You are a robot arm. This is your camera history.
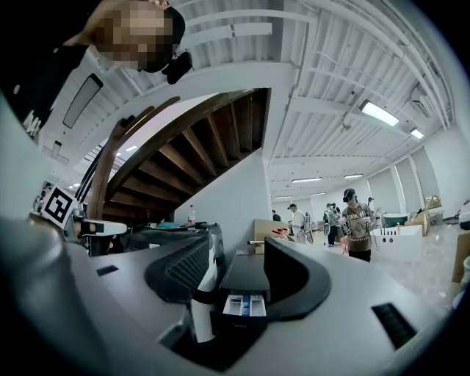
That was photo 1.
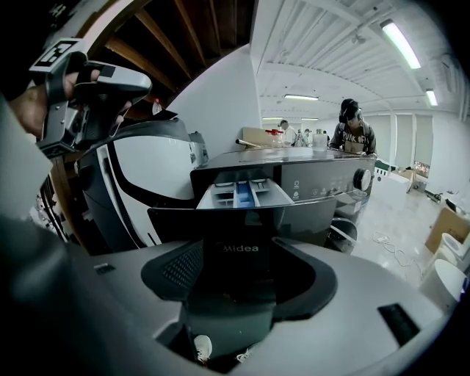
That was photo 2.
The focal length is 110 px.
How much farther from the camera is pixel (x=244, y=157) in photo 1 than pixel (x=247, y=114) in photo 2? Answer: 2.0ft
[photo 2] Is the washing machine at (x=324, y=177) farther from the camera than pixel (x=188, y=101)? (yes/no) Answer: no
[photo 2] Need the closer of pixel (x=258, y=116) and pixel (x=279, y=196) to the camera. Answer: pixel (x=279, y=196)
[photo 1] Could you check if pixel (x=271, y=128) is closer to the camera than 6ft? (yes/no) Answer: yes
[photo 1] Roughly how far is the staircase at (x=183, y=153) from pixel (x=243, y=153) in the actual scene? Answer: approximately 3.8ft
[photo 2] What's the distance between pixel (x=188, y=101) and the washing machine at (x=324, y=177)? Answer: approximately 5.9ft
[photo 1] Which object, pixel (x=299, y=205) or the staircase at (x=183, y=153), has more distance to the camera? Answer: pixel (x=299, y=205)
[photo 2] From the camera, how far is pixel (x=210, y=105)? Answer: approximately 4.4ft
